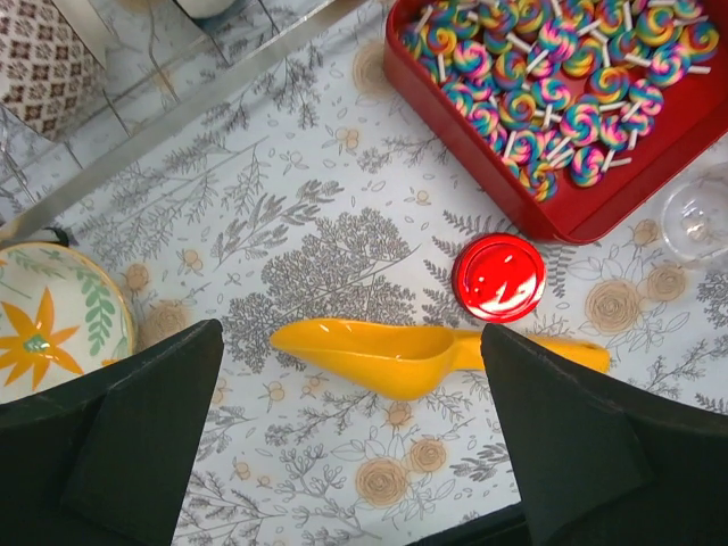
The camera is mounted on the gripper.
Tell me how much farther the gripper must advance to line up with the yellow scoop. Around 50 mm
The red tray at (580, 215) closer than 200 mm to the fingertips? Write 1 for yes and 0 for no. 0
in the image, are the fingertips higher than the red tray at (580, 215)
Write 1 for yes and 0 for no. 0
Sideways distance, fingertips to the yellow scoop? Right: 29 mm
